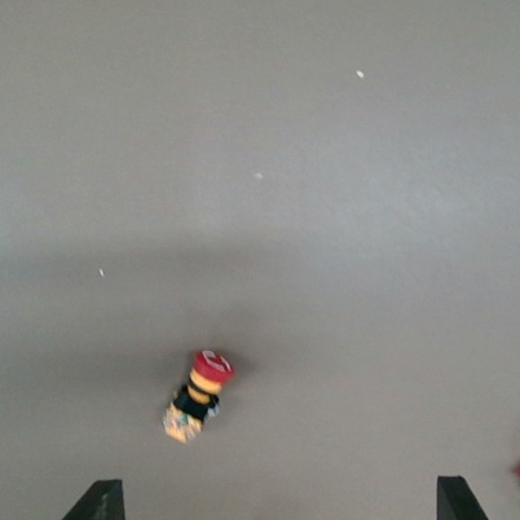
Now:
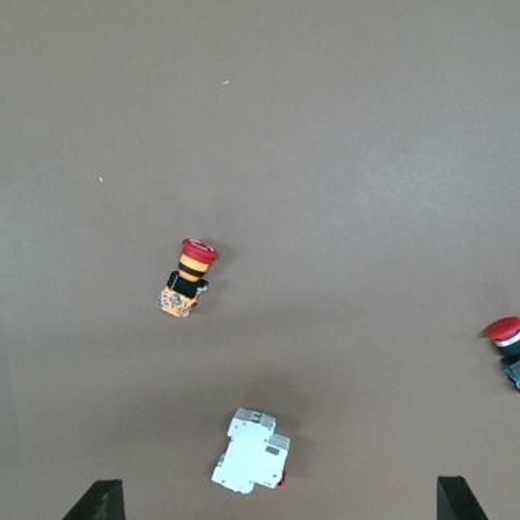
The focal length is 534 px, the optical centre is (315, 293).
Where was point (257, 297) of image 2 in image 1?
[274, 417]
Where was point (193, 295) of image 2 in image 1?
[202, 416]
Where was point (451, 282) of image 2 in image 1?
[486, 414]
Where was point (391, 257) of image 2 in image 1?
[425, 384]
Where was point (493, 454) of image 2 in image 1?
out of view
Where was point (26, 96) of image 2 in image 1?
[18, 168]
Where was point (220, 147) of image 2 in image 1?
[246, 249]
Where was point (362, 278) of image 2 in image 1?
[391, 404]
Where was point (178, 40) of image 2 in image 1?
[207, 122]
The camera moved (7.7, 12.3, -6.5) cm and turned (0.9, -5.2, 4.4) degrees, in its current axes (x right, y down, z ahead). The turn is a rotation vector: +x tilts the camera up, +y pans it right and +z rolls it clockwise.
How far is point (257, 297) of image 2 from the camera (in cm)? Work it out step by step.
Match in image 1: (274, 417)
Lens distortion: small
With the camera's turn undone = (274, 417) rotated by (-0.9, 5.2, -4.4) degrees = (332, 427)
Parallax in y = 427 - 297 = 130 px
Pixels from centre = 427 - 293 = 134 px
Depth = (focal length × move down - pixels from centre × move ahead) / parallax = (534 × 12.3 - 134 × (-6.5)) / 130 = (6568.2 - (-871)) / 130 = 7439.2 / 130 = 57.2 cm
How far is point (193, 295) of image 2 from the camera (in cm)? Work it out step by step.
Match in image 1: (202, 416)
Lens distortion: small
With the camera's turn undone = (202, 416) rotated by (-0.9, 5.2, -4.4) degrees = (261, 429)
Parallax in y = 429 - 295 = 134 px
Pixels from centre = 429 - 293 = 136 px
Depth = (focal length × move down - pixels from centre × move ahead) / parallax = (534 × 12.3 - 136 × (-6.5)) / 134 = (6568.2 - (-884)) / 134 = 7452.2 / 134 = 55.6 cm
